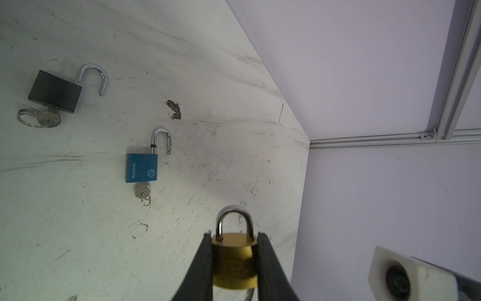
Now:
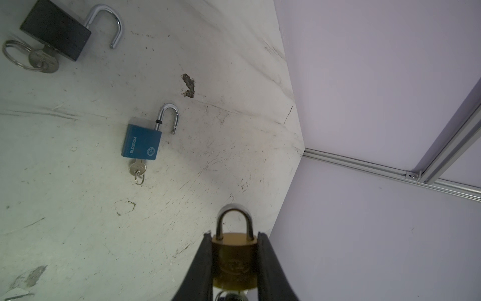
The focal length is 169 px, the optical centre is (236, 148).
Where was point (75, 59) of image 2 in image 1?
[73, 111]
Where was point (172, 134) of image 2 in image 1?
[168, 155]
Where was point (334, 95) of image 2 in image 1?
[319, 81]
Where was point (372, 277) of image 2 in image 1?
[418, 254]
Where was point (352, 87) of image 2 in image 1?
[333, 68]
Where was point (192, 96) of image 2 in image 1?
[179, 118]
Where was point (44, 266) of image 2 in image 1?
[76, 296]
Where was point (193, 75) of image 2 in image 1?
[176, 99]
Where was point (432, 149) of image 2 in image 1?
[435, 102]
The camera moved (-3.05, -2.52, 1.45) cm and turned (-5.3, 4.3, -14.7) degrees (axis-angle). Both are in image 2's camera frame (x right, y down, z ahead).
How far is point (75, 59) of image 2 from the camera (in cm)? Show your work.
Match in image 1: (73, 111)
Lens distortion: small, but non-square pixels can throw off triangulation
Depth ≈ 14.6 cm
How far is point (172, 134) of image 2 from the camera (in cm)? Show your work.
Match in image 1: (168, 155)
Lens distortion: small
Corrected for the turn = (168, 155) rotated by (5.3, -4.3, 14.7) degrees = (155, 120)
Shift in x = 155 − 172 = -17 px
Pixels from centre = 155 − 236 = -81 px
Depth = (focal length × move right − pixels from centre × move ahead) ÷ shift = (169 × (-3.05) − (-81) × 1.45) ÷ (-17) = (-515.45 − (-117.45)) ÷ (-17) = -398 ÷ (-17) = 23.4 cm
